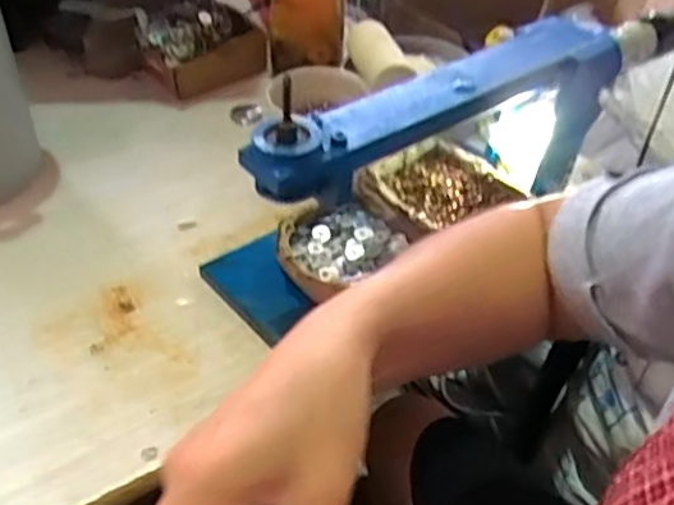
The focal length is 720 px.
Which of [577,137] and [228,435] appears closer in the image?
[228,435]

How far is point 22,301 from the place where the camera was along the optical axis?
64.1cm

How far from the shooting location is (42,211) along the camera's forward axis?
0.754m

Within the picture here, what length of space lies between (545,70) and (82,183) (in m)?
0.490

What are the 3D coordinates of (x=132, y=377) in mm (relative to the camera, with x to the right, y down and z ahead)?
(-174, 107, 583)

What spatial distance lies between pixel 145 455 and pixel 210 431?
0.299 metres

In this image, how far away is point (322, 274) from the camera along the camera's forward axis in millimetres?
655

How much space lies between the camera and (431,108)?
600 mm

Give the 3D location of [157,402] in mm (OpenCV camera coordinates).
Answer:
(-148, 124, 566)

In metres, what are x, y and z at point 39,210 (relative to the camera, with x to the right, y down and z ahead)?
(-0.320, -0.043, 0.753)

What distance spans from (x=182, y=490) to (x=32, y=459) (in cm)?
33.2

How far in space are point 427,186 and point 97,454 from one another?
406 mm

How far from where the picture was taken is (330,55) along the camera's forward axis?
3.159 ft

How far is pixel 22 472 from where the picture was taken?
19.85 inches

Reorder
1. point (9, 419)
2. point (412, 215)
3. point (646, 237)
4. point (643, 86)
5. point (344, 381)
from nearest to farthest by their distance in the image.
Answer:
point (344, 381)
point (646, 237)
point (9, 419)
point (412, 215)
point (643, 86)

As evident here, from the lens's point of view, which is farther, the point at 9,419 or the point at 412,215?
the point at 412,215

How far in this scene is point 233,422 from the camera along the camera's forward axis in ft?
0.843

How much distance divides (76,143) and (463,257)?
59.4 centimetres

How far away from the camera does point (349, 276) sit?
25.71 inches

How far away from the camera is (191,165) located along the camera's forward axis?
2.732 feet

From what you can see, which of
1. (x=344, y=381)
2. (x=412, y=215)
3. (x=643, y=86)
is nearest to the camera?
(x=344, y=381)

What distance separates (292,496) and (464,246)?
0.197 metres

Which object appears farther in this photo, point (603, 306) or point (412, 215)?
point (412, 215)
